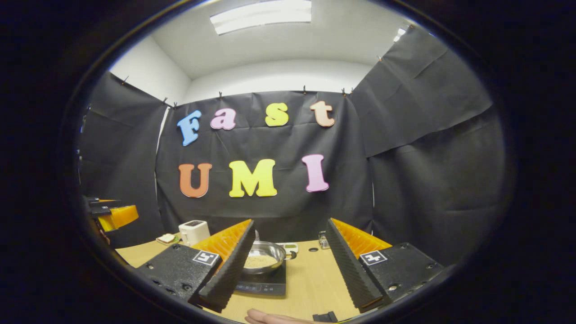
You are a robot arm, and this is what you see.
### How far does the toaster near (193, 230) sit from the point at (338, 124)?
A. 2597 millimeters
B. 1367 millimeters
B

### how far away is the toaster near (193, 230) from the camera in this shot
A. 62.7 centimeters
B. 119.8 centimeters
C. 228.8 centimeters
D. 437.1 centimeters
A

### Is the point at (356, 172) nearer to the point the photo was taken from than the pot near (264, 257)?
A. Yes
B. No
B

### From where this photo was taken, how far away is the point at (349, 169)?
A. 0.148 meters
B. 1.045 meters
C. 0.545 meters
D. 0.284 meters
B

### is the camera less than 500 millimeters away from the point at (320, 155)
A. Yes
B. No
B

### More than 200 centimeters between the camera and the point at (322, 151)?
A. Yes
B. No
B

